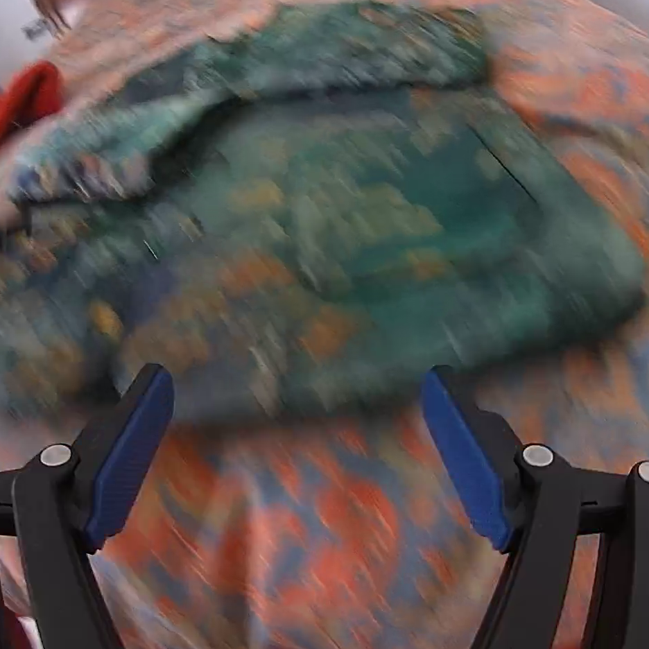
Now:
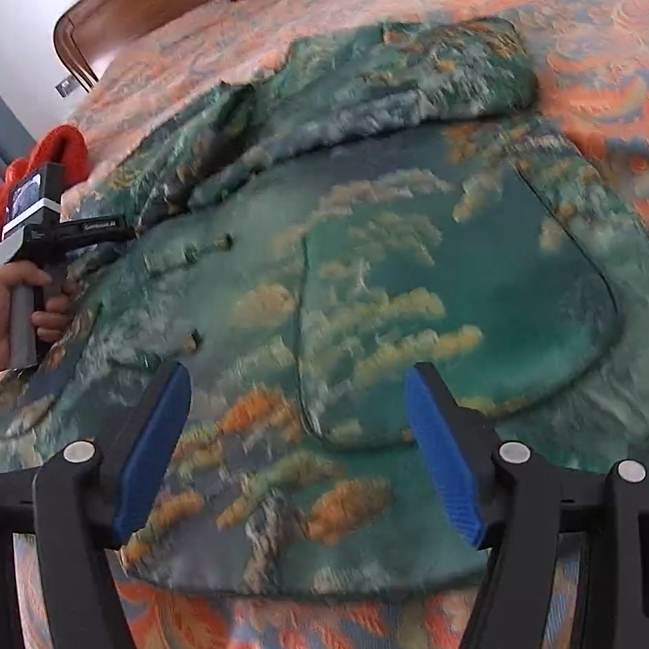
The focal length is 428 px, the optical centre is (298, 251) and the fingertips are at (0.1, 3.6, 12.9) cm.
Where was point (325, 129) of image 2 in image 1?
[310, 81]
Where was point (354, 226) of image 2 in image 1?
[334, 147]
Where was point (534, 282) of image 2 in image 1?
[479, 193]
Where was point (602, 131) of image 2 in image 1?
[540, 105]
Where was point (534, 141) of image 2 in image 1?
[484, 106]
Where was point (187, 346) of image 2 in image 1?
[183, 235]
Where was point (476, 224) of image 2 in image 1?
[435, 155]
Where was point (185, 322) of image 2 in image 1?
[179, 218]
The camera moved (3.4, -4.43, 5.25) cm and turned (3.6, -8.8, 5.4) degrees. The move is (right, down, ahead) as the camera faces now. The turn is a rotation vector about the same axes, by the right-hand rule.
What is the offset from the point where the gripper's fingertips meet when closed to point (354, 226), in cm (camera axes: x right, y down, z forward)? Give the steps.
Same point in image 1: (334, 147)
Lens distortion: small
Corrected for the turn = (334, 147) rotated by (-3.6, 8.8, -5.4) degrees = (392, 167)
Shift in y = 167 - 226 = -59 px
Pixels from centre = 167 - 251 = -84 px
Depth = (focal length * move down - pixels from centre * move ahead) / shift = (428 * (-4.43) - (-84) * 5.25) / (-59) = (-1896.04 - (-441)) / (-59) = -1455.04 / (-59) = 24.7 cm
Right of the camera = (x - centre x) * depth / focal length = (354 - 298) * 24.7 / 428 = 3.2 cm
Down from the camera = (y - centre y) * depth / focal length = (226 - 251) * 24.7 / 428 = -1.4 cm
Offset = (right, down, depth) - fingertips = (3.2, -1.4, 24.7) - (0.1, 3.6, 12.9) = (3.1, -5.0, 11.8) cm
Between the fingers? no
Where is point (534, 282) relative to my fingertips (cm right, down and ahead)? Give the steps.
Same point in image 1: (479, 193)
Lens distortion: too large to triangulate
Estimated depth ≈ 16.1 cm
Right of the camera ≈ 10.0 cm
Down from the camera ≈ 1.3 cm
Offset = (right, down, depth) - fingertips = (10.0, 1.3, 16.1) - (0.1, 3.6, 12.9) = (9.9, -2.3, 3.2) cm
Between the fingers? no
